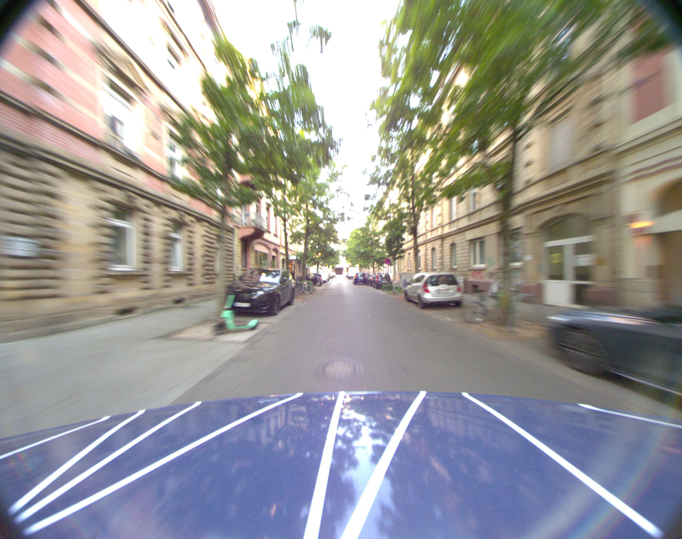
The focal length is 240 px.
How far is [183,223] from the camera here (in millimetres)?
10030

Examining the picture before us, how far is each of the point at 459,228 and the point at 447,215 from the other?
7.39ft

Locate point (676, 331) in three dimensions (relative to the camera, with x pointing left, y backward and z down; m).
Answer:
(-3.60, -2.58, 0.64)

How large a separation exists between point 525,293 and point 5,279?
15644 millimetres

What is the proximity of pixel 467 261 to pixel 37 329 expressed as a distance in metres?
18.1

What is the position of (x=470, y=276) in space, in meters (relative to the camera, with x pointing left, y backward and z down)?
(-8.11, -15.17, 0.27)

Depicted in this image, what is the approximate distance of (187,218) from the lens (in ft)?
34.4

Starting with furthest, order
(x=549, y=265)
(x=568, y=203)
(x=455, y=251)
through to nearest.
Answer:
1. (x=455, y=251)
2. (x=549, y=265)
3. (x=568, y=203)

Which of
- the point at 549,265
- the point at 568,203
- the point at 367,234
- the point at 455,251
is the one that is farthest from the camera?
the point at 367,234

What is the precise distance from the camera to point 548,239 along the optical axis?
971 centimetres

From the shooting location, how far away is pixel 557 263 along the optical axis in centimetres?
928

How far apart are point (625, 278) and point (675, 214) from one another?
1.85 meters

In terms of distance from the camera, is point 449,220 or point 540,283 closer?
point 540,283

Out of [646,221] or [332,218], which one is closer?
[646,221]

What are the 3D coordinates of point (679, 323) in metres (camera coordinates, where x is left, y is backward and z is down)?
(-3.71, -2.63, 0.57)

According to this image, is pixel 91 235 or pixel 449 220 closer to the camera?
pixel 91 235

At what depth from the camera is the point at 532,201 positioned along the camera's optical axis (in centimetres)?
999

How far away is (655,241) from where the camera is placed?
249 inches

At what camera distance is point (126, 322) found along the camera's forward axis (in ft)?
24.0

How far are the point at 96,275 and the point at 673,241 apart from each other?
52.0 feet

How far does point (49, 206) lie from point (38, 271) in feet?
4.90

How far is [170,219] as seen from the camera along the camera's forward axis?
9.29 meters

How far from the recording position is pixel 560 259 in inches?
362
